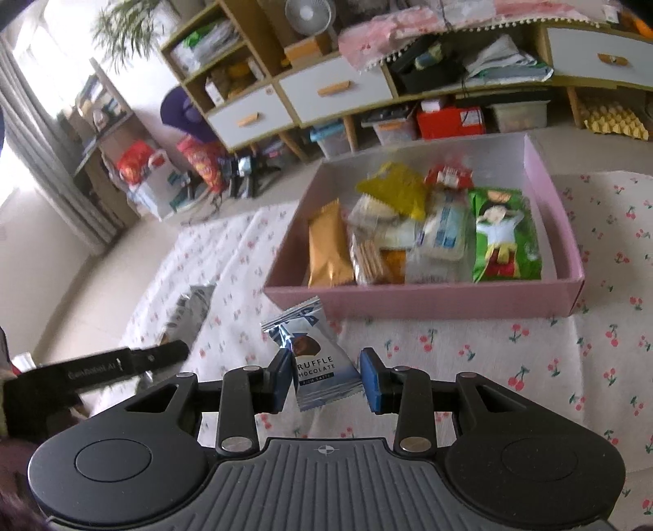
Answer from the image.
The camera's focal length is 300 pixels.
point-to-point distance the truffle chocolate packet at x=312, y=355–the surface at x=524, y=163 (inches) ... 12.3
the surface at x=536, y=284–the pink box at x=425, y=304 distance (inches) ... 3.2
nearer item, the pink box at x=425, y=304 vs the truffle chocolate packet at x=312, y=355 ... truffle chocolate packet
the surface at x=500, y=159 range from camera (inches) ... 11.1
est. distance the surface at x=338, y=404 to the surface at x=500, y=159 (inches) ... 11.9
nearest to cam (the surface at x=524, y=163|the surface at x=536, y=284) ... surface at x=536, y=284
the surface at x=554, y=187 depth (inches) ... 7.6
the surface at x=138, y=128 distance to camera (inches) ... 60.8
